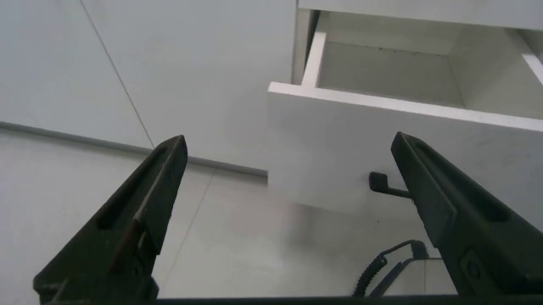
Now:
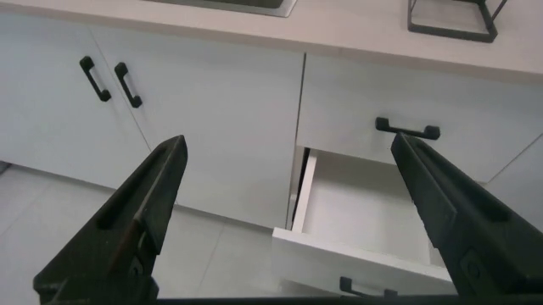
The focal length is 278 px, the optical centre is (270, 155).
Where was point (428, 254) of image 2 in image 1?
hidden
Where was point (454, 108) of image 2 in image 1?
out of view
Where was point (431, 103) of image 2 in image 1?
out of view
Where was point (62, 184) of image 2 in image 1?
[21, 139]
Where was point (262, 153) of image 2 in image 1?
[252, 28]
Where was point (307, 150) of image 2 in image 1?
[314, 21]
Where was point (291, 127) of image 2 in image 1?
out of view
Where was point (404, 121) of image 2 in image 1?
out of view
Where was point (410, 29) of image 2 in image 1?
out of view
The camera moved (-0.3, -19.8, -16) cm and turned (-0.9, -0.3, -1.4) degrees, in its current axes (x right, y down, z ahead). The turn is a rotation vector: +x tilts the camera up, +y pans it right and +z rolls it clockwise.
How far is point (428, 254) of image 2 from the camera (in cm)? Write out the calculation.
Same point in image 1: hidden, so can't triangulate
Depth ≈ 58.5 cm
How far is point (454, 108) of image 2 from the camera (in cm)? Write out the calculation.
Same point in image 1: out of view, so can't triangulate
Depth ≈ 38.9 cm
